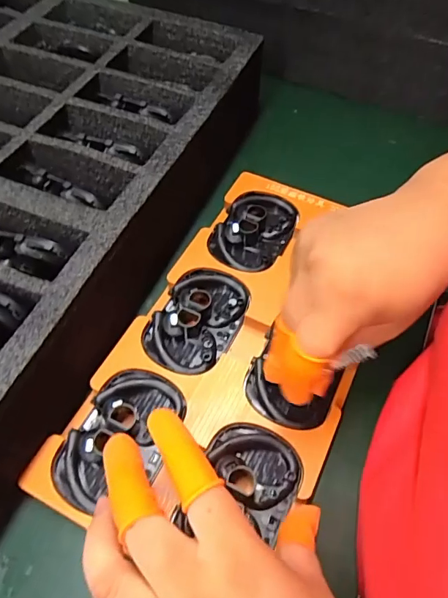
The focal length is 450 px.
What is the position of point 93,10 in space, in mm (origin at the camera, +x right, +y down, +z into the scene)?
(-134, -294, 457)

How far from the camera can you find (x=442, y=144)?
46.4cm

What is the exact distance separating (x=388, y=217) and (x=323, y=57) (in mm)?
332

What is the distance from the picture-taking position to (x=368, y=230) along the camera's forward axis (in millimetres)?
227

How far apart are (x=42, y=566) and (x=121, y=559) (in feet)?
0.296

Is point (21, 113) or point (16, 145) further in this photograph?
point (21, 113)

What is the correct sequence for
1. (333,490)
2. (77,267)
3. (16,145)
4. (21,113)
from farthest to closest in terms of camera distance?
(21,113)
(16,145)
(333,490)
(77,267)

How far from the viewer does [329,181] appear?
1.623 feet

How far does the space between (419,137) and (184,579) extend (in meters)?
0.459

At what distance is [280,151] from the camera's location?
50.0 cm

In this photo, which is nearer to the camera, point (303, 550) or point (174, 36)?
point (303, 550)

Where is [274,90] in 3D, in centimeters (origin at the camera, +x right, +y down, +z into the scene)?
(5.8, -23.9, 51.2)

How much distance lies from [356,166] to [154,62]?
23.3 centimetres

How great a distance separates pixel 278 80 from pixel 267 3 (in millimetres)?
76

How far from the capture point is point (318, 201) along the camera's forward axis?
0.392 metres

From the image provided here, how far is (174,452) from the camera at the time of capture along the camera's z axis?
8.57 inches

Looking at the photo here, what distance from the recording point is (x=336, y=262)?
21.8 centimetres

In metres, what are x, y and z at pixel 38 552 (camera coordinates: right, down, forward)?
(-0.105, 0.143, 0.253)

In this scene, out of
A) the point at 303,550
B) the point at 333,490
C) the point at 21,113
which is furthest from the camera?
the point at 21,113

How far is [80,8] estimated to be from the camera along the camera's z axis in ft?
1.503

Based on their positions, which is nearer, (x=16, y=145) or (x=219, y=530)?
(x=219, y=530)

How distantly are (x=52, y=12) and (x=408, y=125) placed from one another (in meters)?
0.390

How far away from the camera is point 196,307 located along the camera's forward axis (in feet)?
1.052
